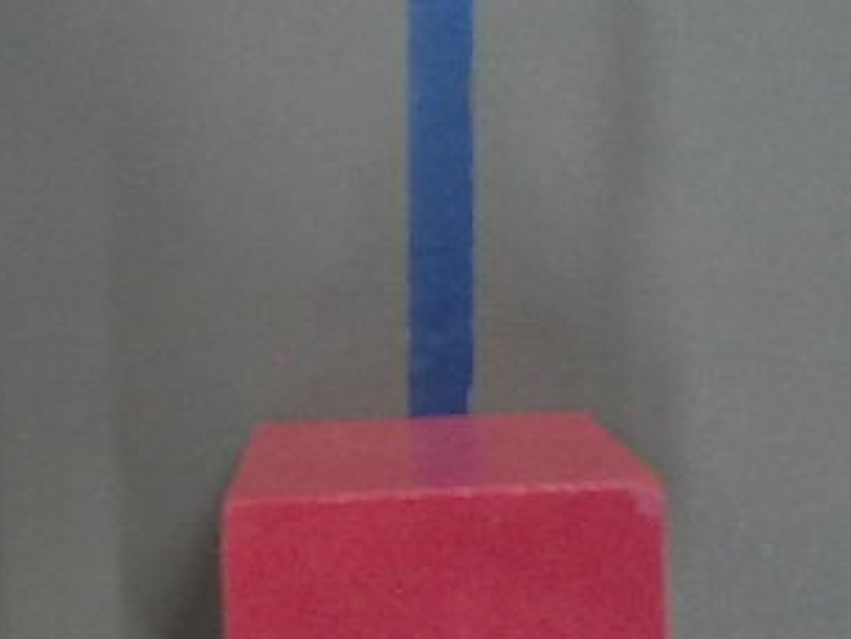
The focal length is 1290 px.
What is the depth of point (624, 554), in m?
0.144
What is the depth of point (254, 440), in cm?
18.2
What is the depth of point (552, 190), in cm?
19.6
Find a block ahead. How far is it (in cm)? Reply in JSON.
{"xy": [449, 595], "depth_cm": 14.3}
